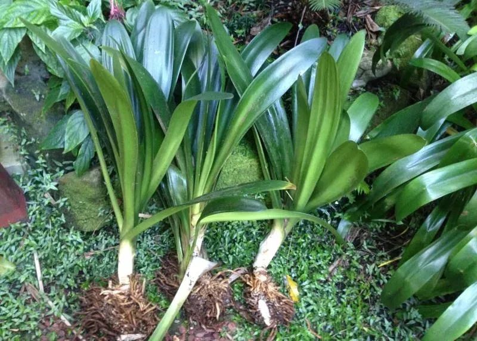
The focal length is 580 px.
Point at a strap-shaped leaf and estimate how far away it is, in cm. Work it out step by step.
Position in the image: (320, 127)
Endpoints: (302, 208), (332, 57)
Size in pixels = sqrt((332 - 302)^2 + (208 - 57)^2) = 154 px
True size: about 36.2 cm
Distance = focal length * true size / size in pixels = 580 * 36.2 / 154 = 136.3 cm
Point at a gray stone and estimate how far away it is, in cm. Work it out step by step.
Position in the image: (84, 199)
Endpoints: (74, 172), (93, 230)
Size in pixels = sqrt((93 - 74)^2 + (230 - 172)^2) = 61 px
True size: about 16.0 cm
Distance = focal length * true size / size in pixels = 580 * 16.0 / 61 = 152.1 cm
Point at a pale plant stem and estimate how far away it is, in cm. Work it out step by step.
Position in the image: (126, 261)
Endpoints: (123, 285), (127, 239)
Size in pixels = sqrt((127 - 123)^2 + (285 - 239)^2) = 46 px
True size: about 11.6 cm
Distance = focal length * true size / size in pixels = 580 * 11.6 / 46 = 146.3 cm
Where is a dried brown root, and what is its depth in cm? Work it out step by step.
Position in the image: (200, 295)
Endpoints: (160, 270), (225, 311)
Size in pixels = sqrt((225 - 160)^2 + (311 - 270)^2) = 77 px
True size: about 19.2 cm
Distance = focal length * true size / size in pixels = 580 * 19.2 / 77 = 144.6 cm
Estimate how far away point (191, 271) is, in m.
1.407
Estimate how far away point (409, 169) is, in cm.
147.1
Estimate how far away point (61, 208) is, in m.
1.539
